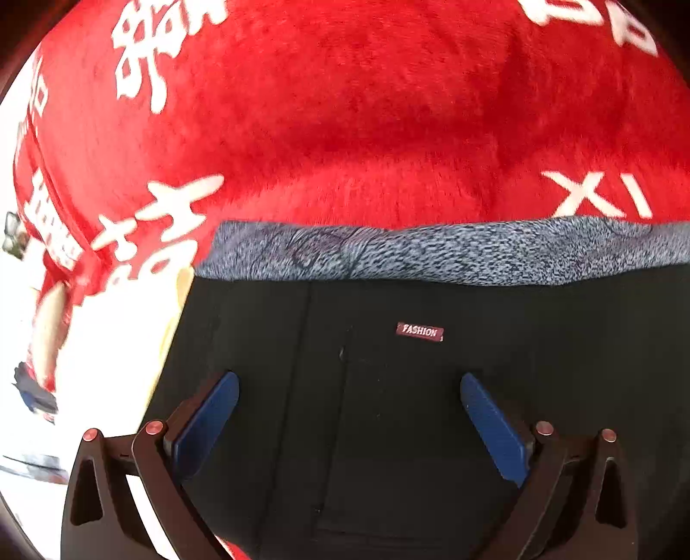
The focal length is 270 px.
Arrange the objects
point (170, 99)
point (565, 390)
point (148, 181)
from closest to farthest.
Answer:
point (565, 390) → point (170, 99) → point (148, 181)

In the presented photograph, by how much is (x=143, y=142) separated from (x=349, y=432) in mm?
273

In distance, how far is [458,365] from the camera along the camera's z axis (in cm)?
11.2

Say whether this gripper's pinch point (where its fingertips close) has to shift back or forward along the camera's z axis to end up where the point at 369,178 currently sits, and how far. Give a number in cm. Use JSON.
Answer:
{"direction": "forward", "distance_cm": 4.6}

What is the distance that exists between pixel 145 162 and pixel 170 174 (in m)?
0.032

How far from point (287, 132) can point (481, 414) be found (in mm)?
196

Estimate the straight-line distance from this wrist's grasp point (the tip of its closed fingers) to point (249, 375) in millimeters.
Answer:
54

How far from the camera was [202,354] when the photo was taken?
0.142 m

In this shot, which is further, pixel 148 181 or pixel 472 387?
pixel 148 181

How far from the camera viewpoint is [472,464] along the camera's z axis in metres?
0.090

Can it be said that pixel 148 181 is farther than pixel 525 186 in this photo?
Yes

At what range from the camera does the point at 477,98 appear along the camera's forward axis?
110 millimetres

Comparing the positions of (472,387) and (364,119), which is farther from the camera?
(364,119)

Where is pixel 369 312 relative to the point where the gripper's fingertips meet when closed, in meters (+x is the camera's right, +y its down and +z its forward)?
(0.010, -0.025, 0.001)

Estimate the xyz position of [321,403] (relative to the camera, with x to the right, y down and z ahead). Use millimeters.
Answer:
(-13, 52, 118)

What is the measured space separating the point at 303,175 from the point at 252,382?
151 millimetres

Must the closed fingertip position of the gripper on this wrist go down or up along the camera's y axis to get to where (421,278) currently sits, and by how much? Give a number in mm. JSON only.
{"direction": "up", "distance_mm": 41}

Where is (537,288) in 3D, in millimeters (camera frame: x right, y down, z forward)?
(94, -2, 109)

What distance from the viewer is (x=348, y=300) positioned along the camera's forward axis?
0.136 metres

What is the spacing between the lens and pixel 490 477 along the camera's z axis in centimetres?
8.4

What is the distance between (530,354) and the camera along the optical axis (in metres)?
0.103

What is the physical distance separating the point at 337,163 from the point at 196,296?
137mm

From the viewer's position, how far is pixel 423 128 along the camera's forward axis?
0.140 m

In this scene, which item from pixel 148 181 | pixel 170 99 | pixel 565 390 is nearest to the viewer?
pixel 565 390

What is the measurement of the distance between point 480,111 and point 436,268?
0.104m

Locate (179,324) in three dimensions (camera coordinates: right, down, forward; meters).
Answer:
(-0.116, 0.022, 0.155)

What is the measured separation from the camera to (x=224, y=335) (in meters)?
0.144
